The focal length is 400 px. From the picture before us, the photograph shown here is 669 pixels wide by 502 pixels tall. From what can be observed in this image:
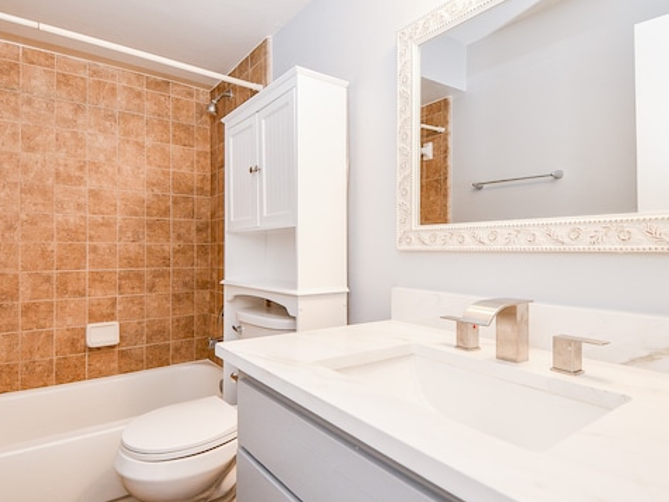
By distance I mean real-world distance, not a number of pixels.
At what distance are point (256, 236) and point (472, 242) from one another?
1.15m

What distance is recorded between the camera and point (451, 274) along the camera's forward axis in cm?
121

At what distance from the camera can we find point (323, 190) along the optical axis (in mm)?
1485

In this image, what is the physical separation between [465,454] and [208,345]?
7.69ft

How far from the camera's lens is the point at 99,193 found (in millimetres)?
2220

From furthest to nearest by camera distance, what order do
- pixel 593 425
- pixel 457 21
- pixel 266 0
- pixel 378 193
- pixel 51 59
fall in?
pixel 51 59 > pixel 266 0 > pixel 378 193 > pixel 457 21 > pixel 593 425

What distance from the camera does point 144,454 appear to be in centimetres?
126

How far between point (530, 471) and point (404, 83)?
1.18 metres

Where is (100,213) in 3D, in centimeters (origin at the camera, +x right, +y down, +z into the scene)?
(-139, -23, 223)

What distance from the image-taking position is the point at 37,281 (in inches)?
80.1

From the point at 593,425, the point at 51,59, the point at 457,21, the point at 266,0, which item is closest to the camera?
the point at 593,425

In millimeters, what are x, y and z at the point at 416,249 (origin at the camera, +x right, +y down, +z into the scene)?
(253, -5, 1293)

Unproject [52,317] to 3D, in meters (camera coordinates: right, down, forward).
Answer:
(-1.57, 0.37, 2.08)

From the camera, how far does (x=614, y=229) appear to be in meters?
0.89

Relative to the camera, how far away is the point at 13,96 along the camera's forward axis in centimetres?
195

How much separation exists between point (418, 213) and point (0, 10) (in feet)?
7.03

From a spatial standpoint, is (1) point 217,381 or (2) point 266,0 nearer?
(2) point 266,0

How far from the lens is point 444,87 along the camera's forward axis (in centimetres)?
125

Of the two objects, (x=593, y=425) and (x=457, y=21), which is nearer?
(x=593, y=425)

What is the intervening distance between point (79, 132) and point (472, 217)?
7.17 ft

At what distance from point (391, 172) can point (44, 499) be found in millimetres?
1793

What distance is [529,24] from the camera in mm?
1050
